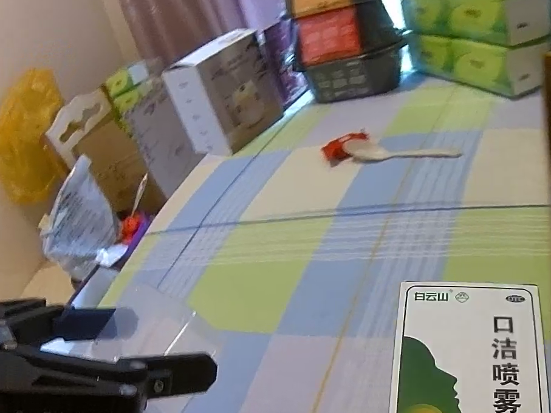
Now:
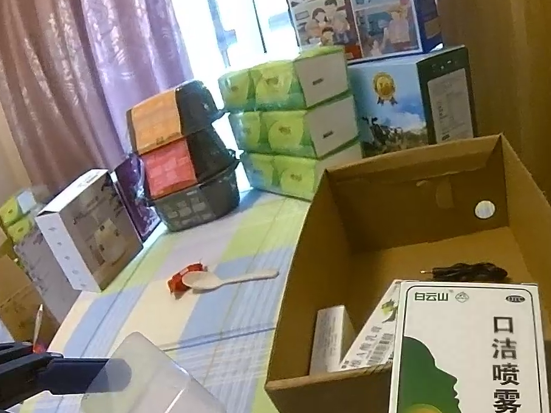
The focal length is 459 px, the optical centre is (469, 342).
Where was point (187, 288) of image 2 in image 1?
[347, 156]
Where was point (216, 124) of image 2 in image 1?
out of view
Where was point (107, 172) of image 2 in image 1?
[253, 33]
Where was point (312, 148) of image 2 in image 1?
[504, 35]
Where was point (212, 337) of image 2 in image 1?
[382, 208]
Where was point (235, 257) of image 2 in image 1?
[404, 133]
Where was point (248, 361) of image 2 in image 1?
[430, 238]
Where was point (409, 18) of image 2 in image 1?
out of view
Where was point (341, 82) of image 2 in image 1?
out of view
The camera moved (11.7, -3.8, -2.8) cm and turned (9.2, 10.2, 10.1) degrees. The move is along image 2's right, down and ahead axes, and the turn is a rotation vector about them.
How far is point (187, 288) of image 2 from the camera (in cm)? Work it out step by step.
Same point in image 1: (347, 156)
Lens distortion: too large to triangulate
Depth ≈ 58.2 cm
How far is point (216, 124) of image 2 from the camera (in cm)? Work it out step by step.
Same point in image 1: out of view, so can't triangulate
Depth ≈ 65.9 cm
